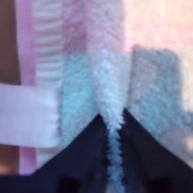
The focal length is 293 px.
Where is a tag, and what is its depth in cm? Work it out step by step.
Location: (11, 111)
Endpoints: (8, 144), (16, 85)
Span in pixels = √((16 - 8)² + (144 - 85)²) = 60 px
Actual span ≈ 3.1 cm
Depth = focal length · actual span / span in pixels = 293 · 3.1 / 60 = 15.1 cm
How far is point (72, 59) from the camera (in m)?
0.14
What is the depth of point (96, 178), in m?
0.09
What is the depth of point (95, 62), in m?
0.14
